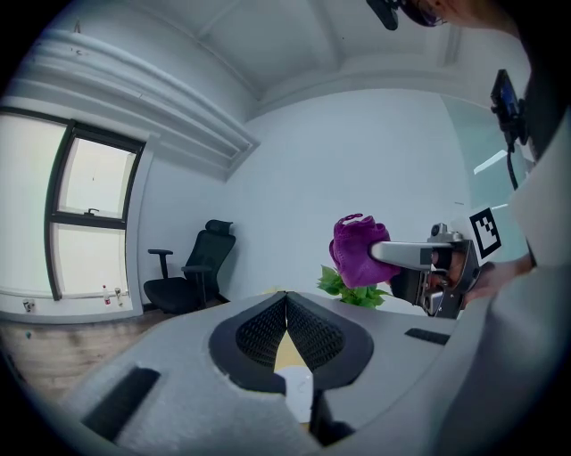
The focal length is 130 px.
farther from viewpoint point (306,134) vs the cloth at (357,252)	point (306,134)
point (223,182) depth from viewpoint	1677 mm
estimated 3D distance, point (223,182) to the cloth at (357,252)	1891 mm
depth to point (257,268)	1312 mm
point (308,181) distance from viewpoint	1118 mm
